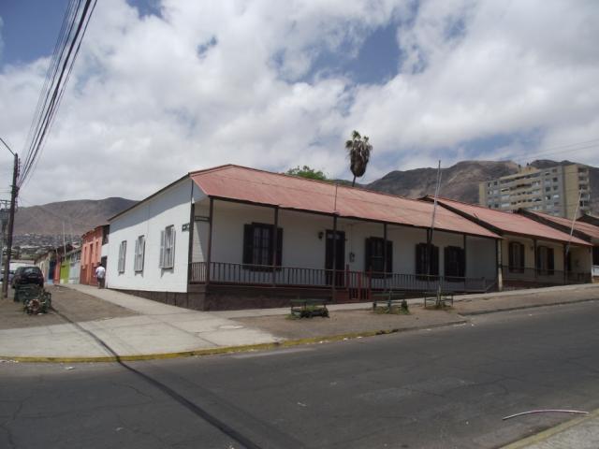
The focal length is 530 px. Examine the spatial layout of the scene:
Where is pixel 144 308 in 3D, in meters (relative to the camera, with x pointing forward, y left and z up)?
(17.81, 5.24, -2.83)

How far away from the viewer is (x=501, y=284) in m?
27.0

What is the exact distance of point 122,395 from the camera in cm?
684

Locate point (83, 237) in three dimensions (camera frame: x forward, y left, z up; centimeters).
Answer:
(4203, 1722, -101)

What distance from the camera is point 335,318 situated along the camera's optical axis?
15.2m

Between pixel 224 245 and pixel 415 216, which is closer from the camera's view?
pixel 224 245

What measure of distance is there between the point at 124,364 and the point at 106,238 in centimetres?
2668

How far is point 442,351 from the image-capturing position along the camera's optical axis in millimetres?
10086

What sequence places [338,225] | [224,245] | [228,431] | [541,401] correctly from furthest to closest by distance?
1. [338,225]
2. [224,245]
3. [541,401]
4. [228,431]

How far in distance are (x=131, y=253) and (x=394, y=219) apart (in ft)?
43.4

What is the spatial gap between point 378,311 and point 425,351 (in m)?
6.33

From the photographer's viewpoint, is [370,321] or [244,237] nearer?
[370,321]

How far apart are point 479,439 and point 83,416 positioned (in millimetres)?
4225

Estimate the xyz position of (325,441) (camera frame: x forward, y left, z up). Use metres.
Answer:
(5.08, -0.25, -2.10)

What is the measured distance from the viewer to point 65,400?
6.55 meters

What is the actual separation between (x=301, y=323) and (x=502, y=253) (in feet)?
61.5

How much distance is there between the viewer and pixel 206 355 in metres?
10.3

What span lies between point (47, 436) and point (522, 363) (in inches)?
285

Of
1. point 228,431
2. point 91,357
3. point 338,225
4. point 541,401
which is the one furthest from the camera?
point 338,225

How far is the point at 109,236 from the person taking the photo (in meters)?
32.2

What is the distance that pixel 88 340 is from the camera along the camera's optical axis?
1134 centimetres

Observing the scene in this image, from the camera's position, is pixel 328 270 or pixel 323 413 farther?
pixel 328 270

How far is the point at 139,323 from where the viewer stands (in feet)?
46.2
